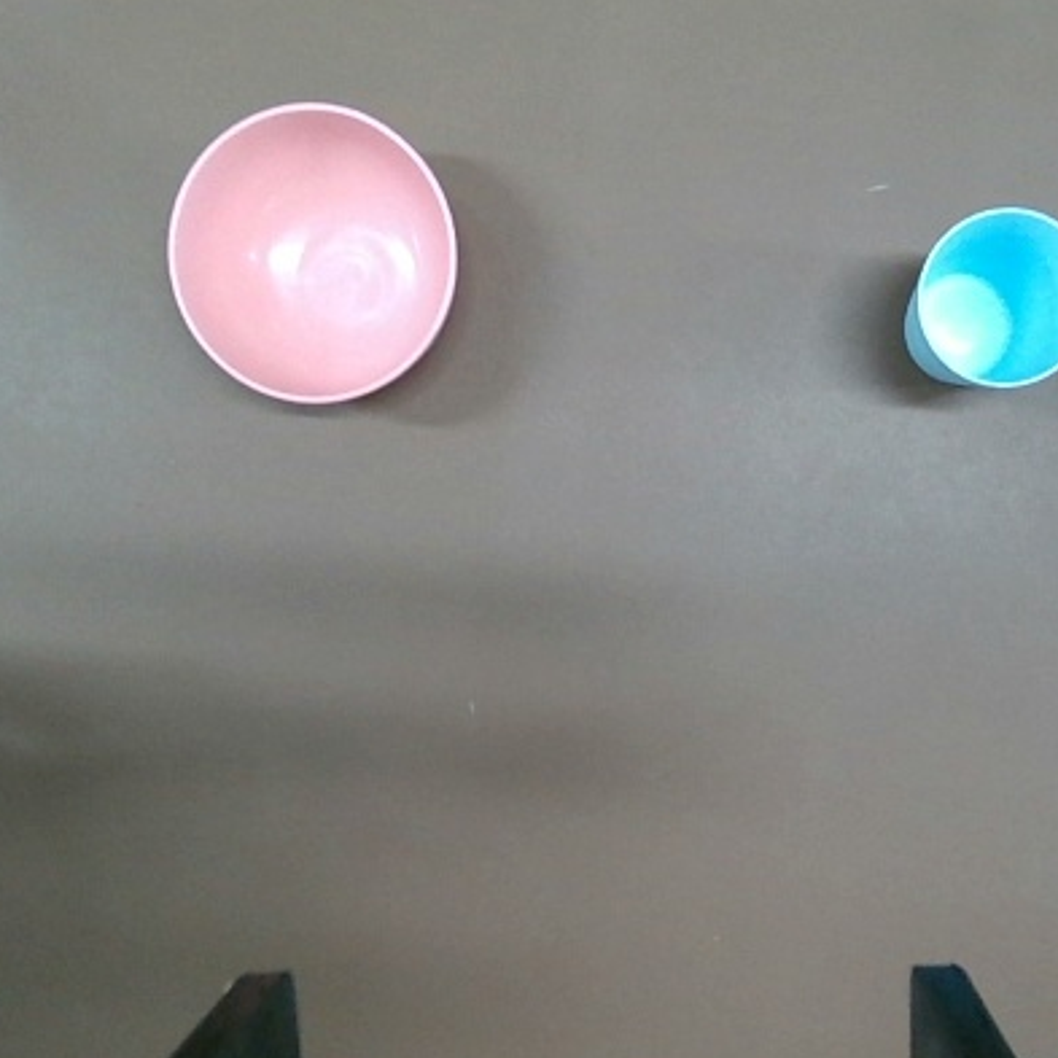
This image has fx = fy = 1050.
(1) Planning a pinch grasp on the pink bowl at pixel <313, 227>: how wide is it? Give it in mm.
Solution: 131 millimetres
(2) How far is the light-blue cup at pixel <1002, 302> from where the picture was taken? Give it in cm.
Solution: 51.6 centimetres
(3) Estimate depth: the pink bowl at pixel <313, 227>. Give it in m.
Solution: 0.511 metres
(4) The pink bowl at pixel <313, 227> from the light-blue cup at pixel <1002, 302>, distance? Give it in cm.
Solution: 34.3 centimetres
